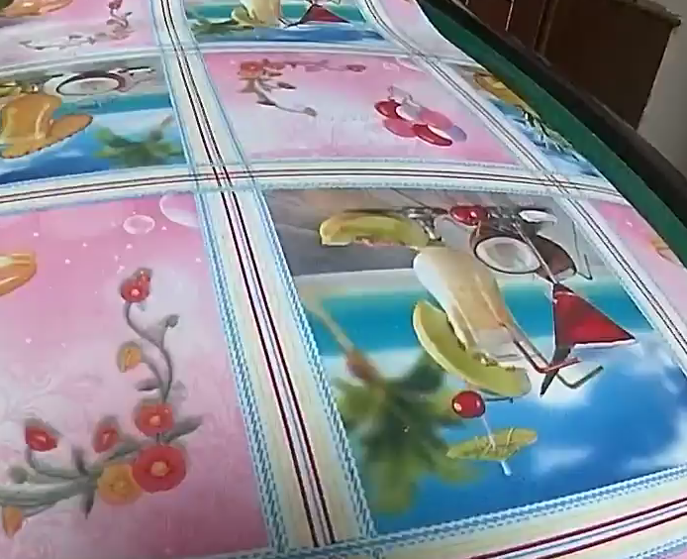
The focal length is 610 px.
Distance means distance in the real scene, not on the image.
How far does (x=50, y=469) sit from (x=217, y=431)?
3.9cm

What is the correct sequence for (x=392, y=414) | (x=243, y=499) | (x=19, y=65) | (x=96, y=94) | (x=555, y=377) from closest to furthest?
(x=243, y=499)
(x=392, y=414)
(x=555, y=377)
(x=96, y=94)
(x=19, y=65)

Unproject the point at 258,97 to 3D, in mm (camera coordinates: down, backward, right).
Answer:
(-87, -279, -36)

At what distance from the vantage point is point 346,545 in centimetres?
11.8

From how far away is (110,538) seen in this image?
0.109 m

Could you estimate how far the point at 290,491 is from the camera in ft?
0.412

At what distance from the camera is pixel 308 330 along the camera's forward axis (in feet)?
0.539

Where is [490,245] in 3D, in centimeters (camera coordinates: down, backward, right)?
(-1.4, -21.3, 5.2)

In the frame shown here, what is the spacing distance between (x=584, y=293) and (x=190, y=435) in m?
0.143

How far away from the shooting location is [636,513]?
0.138m

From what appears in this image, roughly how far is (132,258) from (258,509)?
9.1 cm

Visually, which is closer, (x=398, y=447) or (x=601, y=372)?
(x=398, y=447)

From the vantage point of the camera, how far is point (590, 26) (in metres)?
1.250

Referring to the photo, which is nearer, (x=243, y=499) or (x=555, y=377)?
(x=243, y=499)

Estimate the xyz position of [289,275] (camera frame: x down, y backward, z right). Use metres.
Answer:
(-0.001, -0.181, -0.016)

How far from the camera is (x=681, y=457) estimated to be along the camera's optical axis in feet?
0.511

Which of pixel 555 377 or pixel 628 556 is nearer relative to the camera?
pixel 628 556

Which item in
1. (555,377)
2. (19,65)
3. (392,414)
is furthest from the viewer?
(19,65)

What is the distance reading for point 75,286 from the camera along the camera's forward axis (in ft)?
0.533

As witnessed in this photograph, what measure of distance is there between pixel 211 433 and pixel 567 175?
21.5 centimetres

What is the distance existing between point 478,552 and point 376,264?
9.6cm

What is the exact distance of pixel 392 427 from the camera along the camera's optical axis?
5.67 inches

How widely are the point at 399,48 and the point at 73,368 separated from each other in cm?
31.1
